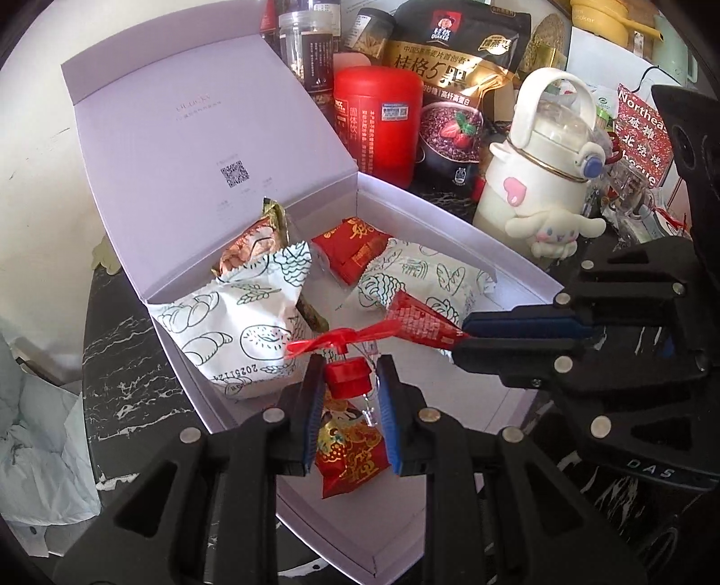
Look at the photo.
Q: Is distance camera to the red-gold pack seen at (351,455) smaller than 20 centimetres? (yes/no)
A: Yes
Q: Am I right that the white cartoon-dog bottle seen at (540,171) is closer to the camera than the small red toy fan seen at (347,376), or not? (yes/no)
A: No
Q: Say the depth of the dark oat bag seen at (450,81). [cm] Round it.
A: Roughly 25 centimetres from the viewpoint.
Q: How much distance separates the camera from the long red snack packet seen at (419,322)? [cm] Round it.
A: About 12 centimetres.
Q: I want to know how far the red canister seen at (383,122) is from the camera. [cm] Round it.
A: I'd say 25 centimetres.
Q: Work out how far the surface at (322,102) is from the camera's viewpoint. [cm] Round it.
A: I'd estimate 26 centimetres.
